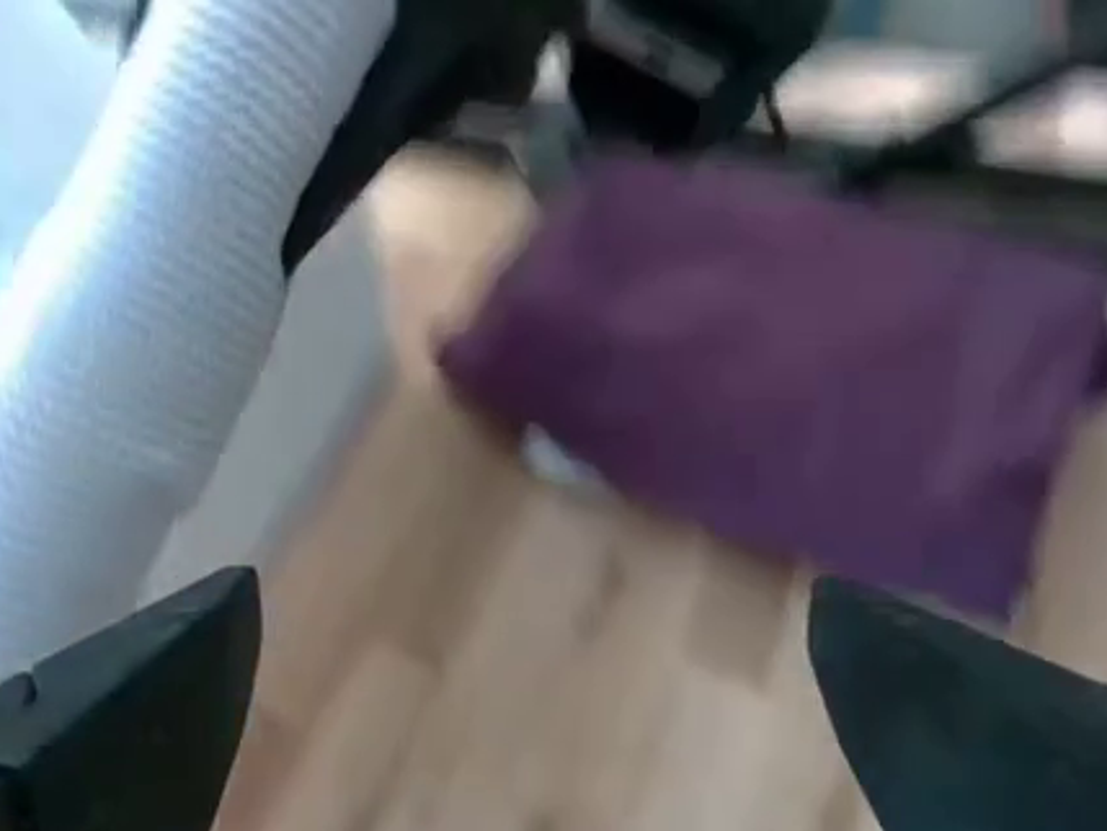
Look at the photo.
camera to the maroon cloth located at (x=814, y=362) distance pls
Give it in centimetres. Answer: 39.1
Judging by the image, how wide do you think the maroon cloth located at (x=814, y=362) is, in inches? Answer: 10.8
